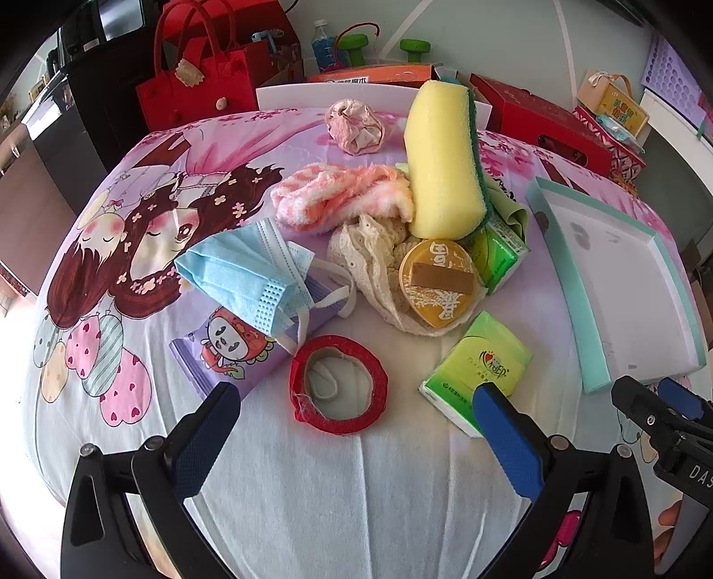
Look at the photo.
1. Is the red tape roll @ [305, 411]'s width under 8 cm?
Yep.
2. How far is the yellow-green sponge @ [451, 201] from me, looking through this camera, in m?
0.123 m.
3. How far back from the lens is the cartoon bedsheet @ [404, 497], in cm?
12.5 cm.
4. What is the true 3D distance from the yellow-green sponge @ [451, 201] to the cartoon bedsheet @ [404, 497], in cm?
16.0 cm.
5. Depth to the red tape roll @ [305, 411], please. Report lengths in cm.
13.6 cm.
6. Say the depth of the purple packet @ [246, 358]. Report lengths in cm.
13.9 cm.
